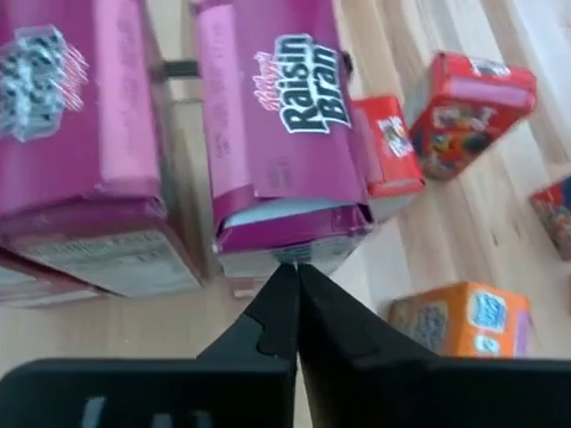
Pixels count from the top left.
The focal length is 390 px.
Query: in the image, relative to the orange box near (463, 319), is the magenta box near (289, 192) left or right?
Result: left
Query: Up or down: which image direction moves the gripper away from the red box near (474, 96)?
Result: down
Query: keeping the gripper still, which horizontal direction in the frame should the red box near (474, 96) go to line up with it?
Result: left
